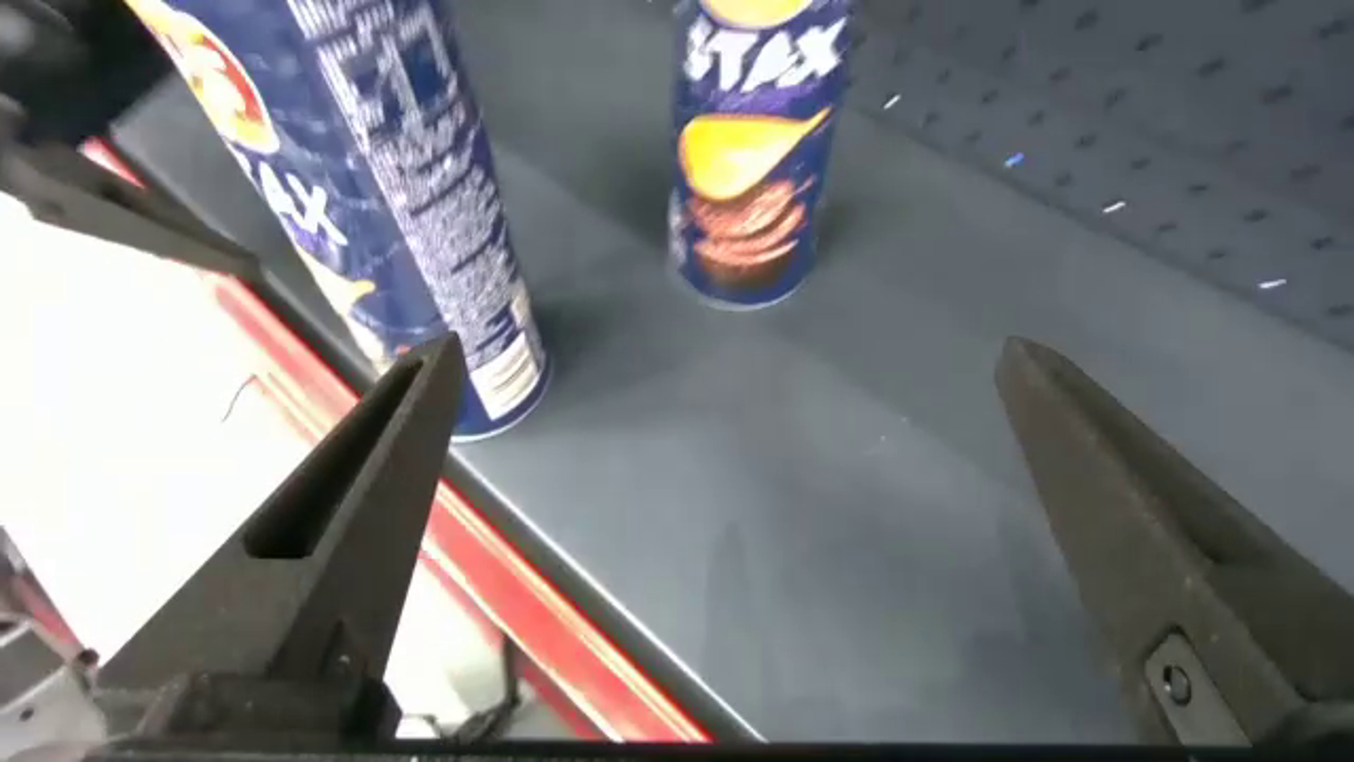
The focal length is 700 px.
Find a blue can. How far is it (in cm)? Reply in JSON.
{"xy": [331, 87], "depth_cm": 13.9}
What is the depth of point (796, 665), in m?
0.23
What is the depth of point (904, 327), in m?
0.31
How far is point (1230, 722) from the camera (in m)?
0.07
